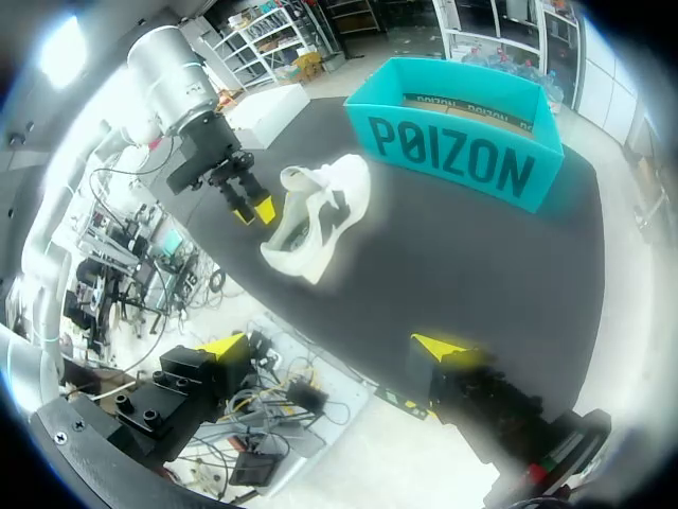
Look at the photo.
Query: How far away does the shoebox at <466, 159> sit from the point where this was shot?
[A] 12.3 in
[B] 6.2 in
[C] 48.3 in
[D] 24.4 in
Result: [A]
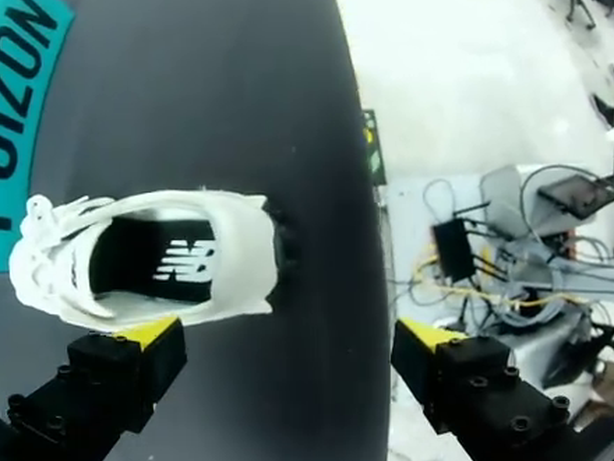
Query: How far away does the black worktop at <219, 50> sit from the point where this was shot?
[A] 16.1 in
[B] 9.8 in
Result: [B]
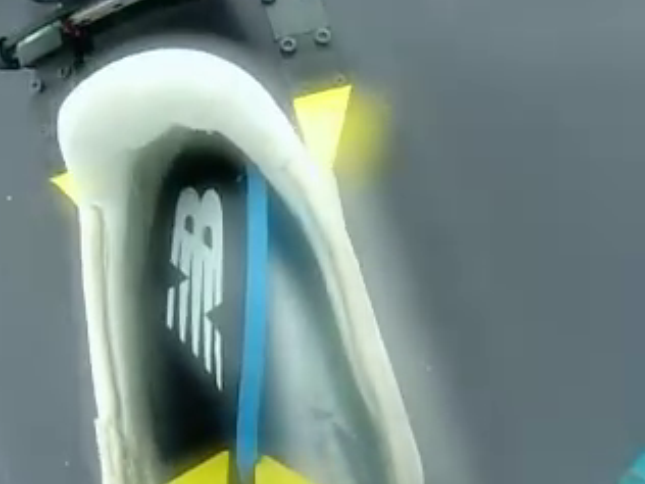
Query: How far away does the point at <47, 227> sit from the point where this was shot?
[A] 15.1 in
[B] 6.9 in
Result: [B]
